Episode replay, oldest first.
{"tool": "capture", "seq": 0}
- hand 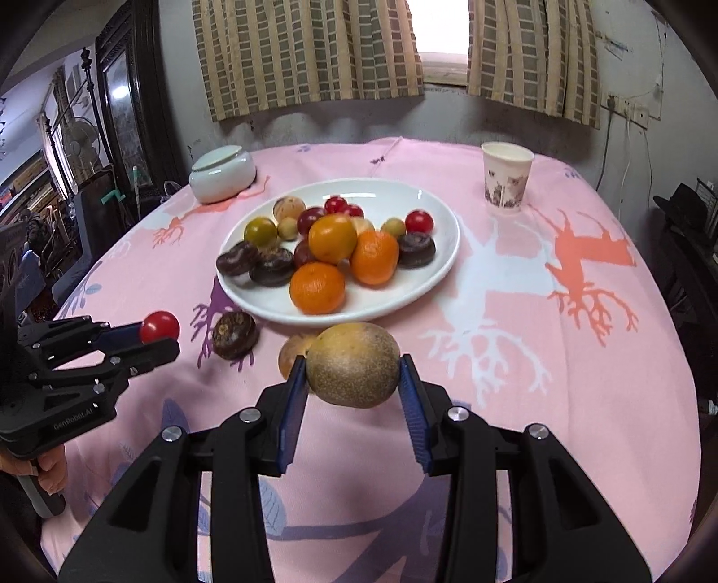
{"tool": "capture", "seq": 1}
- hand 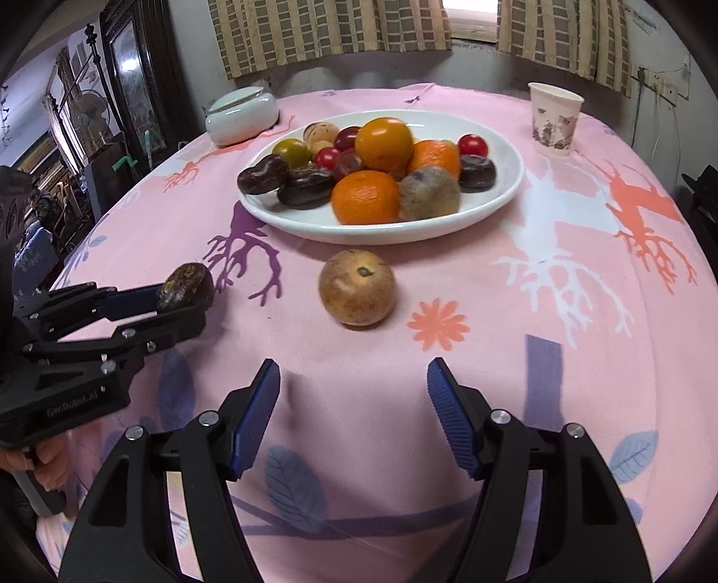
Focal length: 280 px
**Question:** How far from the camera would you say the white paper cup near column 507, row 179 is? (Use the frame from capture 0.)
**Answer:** roughly 0.284 metres

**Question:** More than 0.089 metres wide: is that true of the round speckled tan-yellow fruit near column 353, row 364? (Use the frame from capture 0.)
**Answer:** no

